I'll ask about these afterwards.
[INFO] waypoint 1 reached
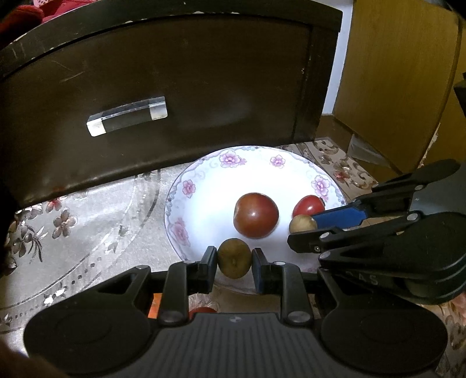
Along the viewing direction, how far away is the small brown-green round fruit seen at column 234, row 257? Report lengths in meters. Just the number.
0.141
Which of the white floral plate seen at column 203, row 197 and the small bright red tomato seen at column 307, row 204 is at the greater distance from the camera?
white floral plate
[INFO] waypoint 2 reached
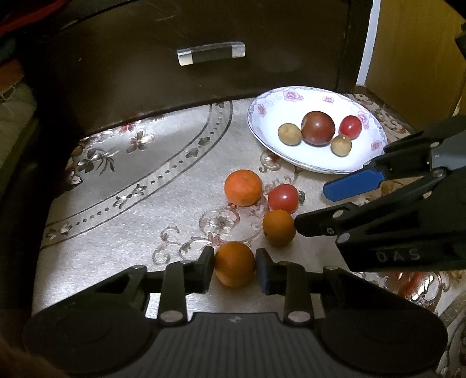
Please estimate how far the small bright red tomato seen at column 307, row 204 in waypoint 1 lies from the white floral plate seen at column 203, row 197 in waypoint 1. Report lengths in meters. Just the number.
0.111
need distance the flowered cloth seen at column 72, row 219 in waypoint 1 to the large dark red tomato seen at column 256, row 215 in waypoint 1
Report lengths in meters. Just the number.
0.226
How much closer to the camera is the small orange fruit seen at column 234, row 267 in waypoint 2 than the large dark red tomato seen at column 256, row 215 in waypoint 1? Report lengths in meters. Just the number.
0.048
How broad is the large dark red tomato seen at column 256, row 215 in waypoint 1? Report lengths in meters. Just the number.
0.042
